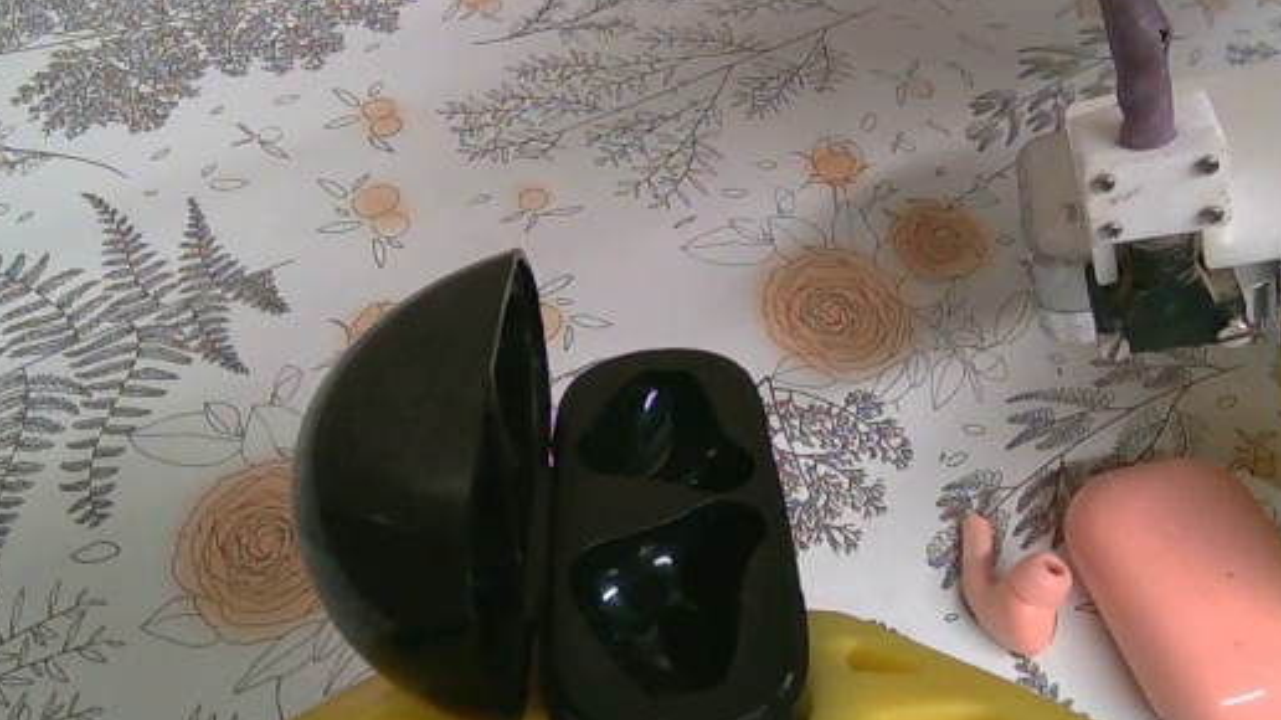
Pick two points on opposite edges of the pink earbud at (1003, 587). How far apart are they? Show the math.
Real span ≈ 2.3 cm
Endpoints: (958, 565), (1058, 614)
Span in pixels = √((1058 − 958)² + (614 − 565)²) = 111 px
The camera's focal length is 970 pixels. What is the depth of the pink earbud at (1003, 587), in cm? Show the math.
Distance = focal length × real span / span in pixels = 970 × 2.3 / 111 = 20.1 cm
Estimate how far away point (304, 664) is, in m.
0.194
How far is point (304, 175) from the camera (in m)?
0.271
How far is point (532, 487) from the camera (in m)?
0.082
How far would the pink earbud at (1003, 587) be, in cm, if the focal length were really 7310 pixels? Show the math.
Distance = focal length × real span / span in pixels = 7310 × 2.3 / 111 = 151.5 cm
